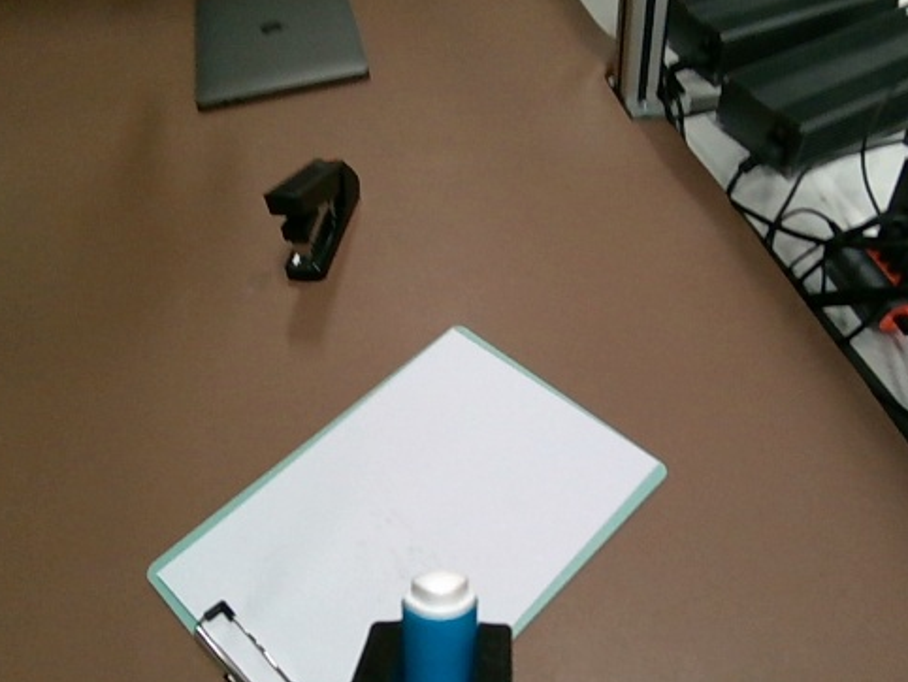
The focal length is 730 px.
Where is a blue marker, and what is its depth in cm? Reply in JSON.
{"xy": [439, 601], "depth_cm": 14.7}
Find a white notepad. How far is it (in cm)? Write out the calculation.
Position in the image: (464, 468)
Opposite edges: (242, 670), (577, 407)
Size in the image = sqrt((577 - 242)^2 + (670 - 407)^2) = 426 px
Real size ≈ 29.7 cm
Distance from the camera = focal length * real size / size in the image = 730 * 29.7 / 426 = 50.9 cm
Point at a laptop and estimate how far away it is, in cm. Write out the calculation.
Position in the image: (281, 34)
Opposite edges: (197, 51), (352, 20)
Size in the image = sqrt((352 - 197)^2 + (51 - 20)^2) = 158 px
Real size ≈ 20.6 cm
Distance from the camera = focal length * real size / size in the image = 730 * 20.6 / 158 = 95.2 cm
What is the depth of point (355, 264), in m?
0.684
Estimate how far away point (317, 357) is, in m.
0.617
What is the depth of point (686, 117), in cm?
79.9
